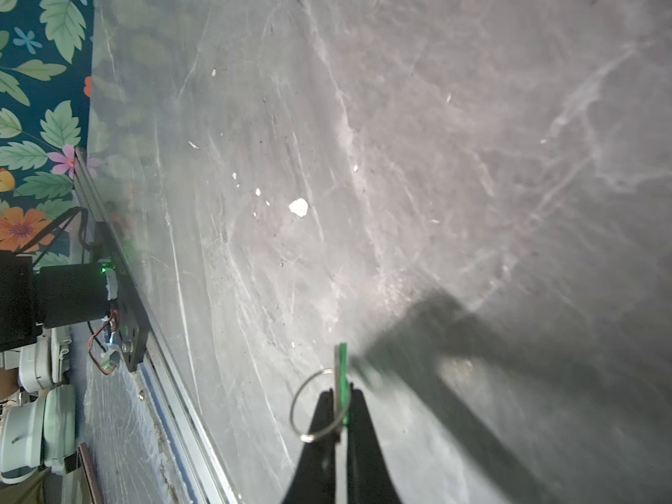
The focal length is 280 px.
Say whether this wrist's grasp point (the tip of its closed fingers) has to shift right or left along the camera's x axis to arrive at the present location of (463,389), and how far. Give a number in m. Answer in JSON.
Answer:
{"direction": "right", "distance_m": 0.043}

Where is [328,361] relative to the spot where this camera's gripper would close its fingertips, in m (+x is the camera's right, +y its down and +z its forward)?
(-0.003, 0.001, 0.040)

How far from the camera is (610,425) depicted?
73 millimetres

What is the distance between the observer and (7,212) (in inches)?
19.23

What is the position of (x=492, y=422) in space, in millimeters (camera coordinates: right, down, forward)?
(50, 51, 91)

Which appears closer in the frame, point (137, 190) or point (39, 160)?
point (137, 190)

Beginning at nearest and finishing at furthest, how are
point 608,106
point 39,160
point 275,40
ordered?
point 608,106 < point 275,40 < point 39,160

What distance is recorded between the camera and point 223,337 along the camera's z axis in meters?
0.20

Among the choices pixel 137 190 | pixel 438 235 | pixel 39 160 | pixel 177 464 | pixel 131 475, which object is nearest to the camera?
pixel 438 235

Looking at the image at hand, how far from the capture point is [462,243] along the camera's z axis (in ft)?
0.31

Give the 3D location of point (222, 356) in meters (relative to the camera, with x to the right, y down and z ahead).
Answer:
(-0.079, 0.068, 0.202)

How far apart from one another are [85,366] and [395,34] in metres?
0.66

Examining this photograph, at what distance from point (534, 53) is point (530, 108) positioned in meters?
0.01

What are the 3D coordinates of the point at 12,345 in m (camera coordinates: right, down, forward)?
(-0.296, 0.080, 0.267)

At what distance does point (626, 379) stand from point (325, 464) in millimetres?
77

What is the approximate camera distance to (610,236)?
0.231ft

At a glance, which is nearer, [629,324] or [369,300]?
[629,324]

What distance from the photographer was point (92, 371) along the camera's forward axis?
467mm

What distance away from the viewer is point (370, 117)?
11.2 cm

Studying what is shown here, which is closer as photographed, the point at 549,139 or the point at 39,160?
the point at 549,139

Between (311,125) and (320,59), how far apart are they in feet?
0.09

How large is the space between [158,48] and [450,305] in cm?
30.6

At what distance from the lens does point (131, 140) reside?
306mm

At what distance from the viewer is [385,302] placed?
0.11 m

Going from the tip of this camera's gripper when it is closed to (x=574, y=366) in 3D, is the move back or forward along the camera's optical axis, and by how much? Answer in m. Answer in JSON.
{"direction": "back", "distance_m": 0.019}

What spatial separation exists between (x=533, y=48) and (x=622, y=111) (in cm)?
2.8

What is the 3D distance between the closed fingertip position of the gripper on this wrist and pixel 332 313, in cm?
4.2
